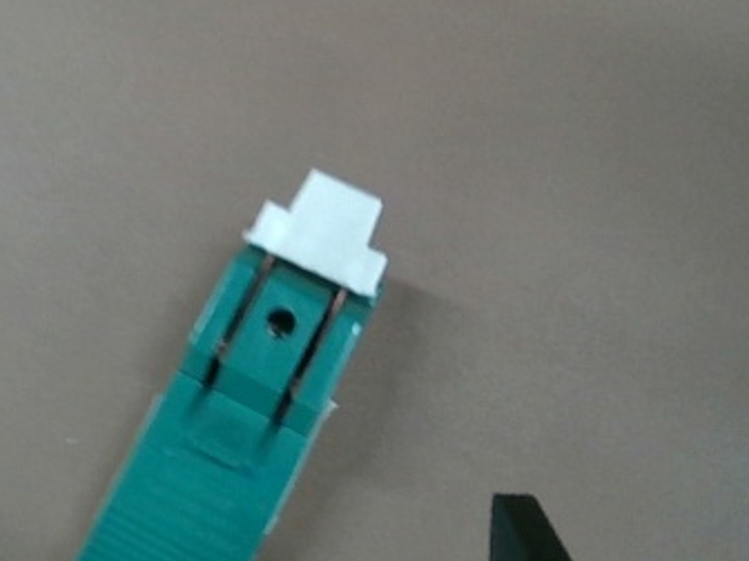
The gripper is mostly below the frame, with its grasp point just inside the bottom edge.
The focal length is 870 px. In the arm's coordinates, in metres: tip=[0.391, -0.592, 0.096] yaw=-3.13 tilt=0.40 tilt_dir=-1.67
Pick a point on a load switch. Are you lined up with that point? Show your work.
Load switch: pixel (241, 497)
Going straight down, the gripper lands at: (242, 526)
Gap right in the picture ~ 0.000 m
Gap up in the picture ~ 0.008 m
Picture right, in the arm's axes = (cos(yaw), sin(yaw)) = (cos(-3.13), sin(-3.13)) = (-1.000, -0.012)
Picture up, in the arm's axes = (-sin(yaw), cos(yaw)) = (0.012, -1.000)
Move = gap right * picture right + gap up * picture up = 0.000 * (-1.000, -0.012) + 0.008 * (0.012, -1.000) = (0.000, -0.008) m
New position = tip + move = (0.391, -0.592) + (0.000, -0.008) = (0.391, -0.600) m
Length of the move = sqrt(0.000**2 + (-0.008)**2) = 0.008 m
Lined up (within 0.02 m)? 0.008 < 0.02, so yes
